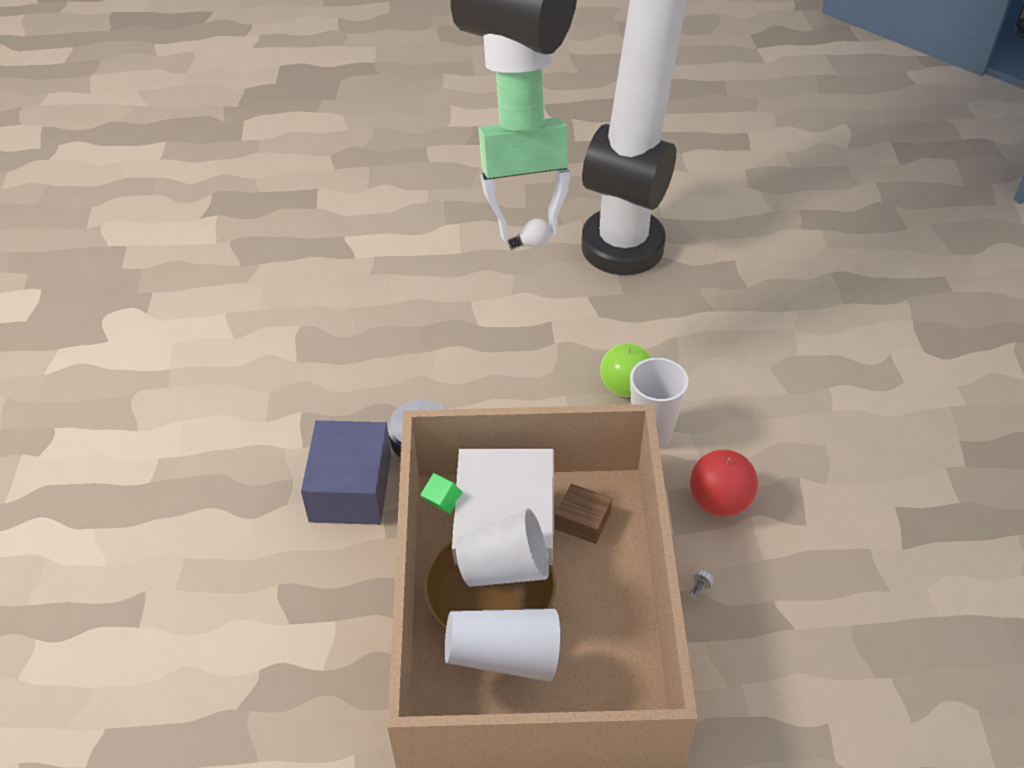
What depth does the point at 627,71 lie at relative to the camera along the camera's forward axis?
4.917ft

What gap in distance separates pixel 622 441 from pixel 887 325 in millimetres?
477

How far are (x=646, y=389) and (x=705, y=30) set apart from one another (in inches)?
38.05

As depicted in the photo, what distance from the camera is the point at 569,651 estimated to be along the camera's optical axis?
50.14 inches

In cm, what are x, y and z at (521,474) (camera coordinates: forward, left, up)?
(132.4, -1.1, -10.6)

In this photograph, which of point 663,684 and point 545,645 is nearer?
point 545,645

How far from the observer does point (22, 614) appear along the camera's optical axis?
1.316 m

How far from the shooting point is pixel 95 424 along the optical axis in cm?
150.4

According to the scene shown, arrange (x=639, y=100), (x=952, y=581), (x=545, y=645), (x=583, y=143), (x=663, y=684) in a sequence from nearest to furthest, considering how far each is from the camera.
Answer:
(x=545, y=645) → (x=663, y=684) → (x=952, y=581) → (x=639, y=100) → (x=583, y=143)

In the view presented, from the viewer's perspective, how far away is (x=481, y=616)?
46.35 inches

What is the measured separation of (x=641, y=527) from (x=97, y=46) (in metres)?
1.428

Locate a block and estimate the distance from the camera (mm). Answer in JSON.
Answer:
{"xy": [583, 513], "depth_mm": 1360}

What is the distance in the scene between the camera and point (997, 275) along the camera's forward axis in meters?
1.676

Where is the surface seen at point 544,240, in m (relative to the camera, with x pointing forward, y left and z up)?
(1.333, -0.038, 0.169)

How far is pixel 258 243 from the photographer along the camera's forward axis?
1.740 m

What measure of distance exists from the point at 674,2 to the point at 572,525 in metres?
0.671

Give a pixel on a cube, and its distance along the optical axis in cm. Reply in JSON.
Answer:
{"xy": [441, 493], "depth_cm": 128.6}

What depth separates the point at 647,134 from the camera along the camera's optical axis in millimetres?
1540

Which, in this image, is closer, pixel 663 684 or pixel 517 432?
pixel 663 684
